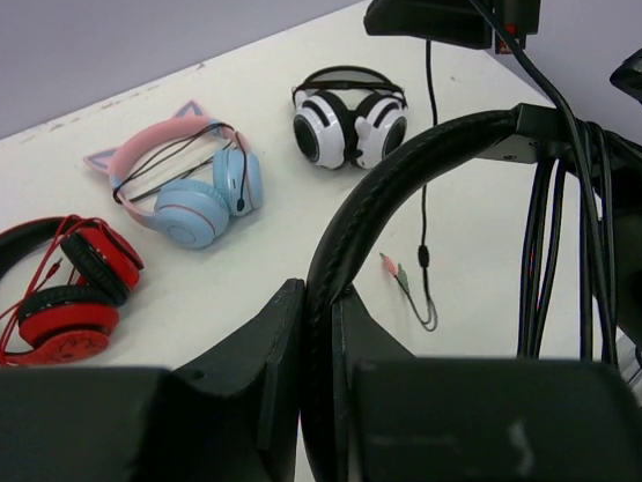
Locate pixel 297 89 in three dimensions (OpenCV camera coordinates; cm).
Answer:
(-3.2, -21.5, 64.1)

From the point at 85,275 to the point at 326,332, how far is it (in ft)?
1.348

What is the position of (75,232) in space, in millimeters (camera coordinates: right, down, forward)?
(-250, -8, 467)

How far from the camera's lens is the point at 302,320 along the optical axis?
4.83 inches

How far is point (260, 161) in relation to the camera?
24.89 inches

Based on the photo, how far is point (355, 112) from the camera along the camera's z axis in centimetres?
56.7

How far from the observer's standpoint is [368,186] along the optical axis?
0.122 metres

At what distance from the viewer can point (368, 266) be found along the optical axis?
1.830ft

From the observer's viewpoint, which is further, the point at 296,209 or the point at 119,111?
the point at 119,111

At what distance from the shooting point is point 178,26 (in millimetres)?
657

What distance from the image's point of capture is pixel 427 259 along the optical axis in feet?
1.864

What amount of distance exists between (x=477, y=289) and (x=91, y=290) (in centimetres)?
42.9

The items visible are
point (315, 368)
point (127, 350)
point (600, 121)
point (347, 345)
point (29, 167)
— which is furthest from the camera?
point (600, 121)

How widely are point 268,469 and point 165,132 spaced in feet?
2.020

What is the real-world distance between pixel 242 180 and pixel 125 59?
0.296 meters

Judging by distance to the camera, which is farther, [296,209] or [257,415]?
[296,209]

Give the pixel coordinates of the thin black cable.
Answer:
(552, 249)

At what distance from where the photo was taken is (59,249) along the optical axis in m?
0.517
